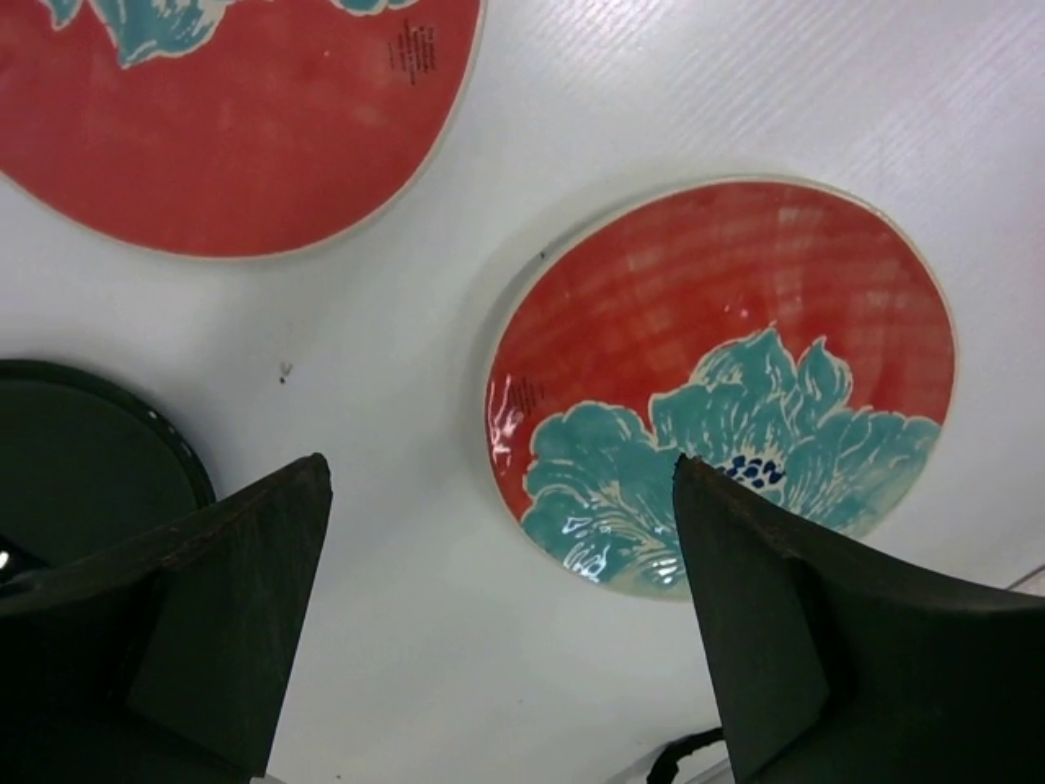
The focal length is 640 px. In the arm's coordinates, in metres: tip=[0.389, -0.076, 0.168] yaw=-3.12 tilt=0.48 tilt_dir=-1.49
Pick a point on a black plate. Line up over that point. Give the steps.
Black plate: at (75, 474)
Spot straight below the gripper: (521, 320)
Error right in the picture ≈ -0.224 m
Error up in the picture ≈ -0.082 m
Picture right, in the arm's axes = (cos(yaw), sin(yaw)) = (cos(-3.12), sin(-3.12)) = (-1.000, -0.022)
Picture up, in the arm's axes = (-sin(yaw), cos(yaw)) = (0.022, -1.000)
Move = error right × picture right + error up × picture up = -0.224 × (-1.000, -0.022) + (-0.082) × (0.022, -1.000) = (0.222, 0.087) m
Goal = tip + move = (0.389, -0.076) + (0.222, 0.087) = (0.611, 0.011) m
Length of the move = √(0.222² + 0.087²) = 0.238 m
Lined up before the move (within 0.02 m)? 0.238 ≥ 0.02, so no
